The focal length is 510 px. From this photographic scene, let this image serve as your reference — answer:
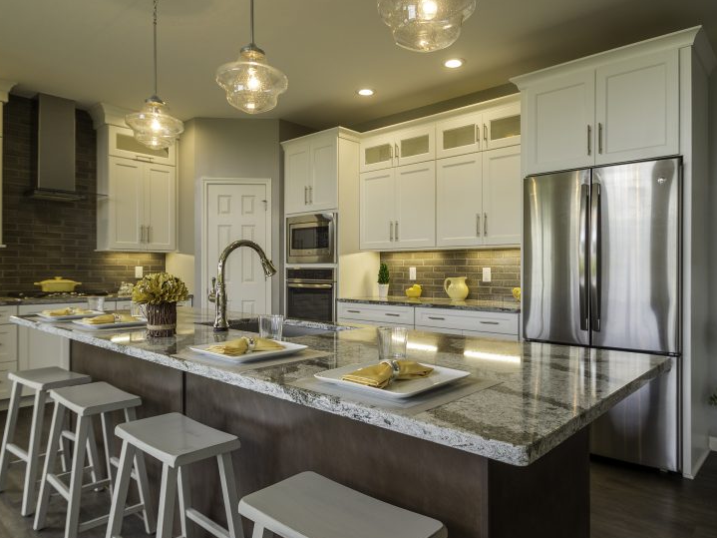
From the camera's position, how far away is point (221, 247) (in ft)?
17.4

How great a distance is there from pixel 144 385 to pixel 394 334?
1.51 metres

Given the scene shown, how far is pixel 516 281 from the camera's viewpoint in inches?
170

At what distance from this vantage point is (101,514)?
2377 millimetres

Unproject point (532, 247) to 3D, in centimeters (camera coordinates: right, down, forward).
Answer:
(116, -14, 337)

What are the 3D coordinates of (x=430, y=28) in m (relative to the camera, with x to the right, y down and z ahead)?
(0.26, -0.86, 1.85)

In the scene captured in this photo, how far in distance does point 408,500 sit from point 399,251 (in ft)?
12.4

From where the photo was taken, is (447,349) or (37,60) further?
(37,60)

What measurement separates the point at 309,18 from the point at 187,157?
2.69 m

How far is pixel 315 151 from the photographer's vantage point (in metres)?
5.03

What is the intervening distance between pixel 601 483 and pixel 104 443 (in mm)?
2688

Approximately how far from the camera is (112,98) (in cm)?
489

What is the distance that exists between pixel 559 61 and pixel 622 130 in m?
1.08

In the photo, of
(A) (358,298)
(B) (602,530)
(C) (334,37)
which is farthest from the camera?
(A) (358,298)

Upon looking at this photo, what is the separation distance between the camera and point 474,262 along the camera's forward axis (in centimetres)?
460

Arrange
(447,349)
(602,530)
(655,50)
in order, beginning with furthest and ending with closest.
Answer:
(655,50)
(602,530)
(447,349)

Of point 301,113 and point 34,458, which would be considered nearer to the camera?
point 34,458

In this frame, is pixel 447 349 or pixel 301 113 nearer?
pixel 447 349

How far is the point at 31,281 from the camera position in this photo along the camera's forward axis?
4950 millimetres

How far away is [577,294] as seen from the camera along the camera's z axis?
123 inches

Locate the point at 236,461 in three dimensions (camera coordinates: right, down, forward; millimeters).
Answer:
(-440, 699, 1828)

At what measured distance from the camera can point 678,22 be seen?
10.5 ft

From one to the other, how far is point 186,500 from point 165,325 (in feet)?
2.39
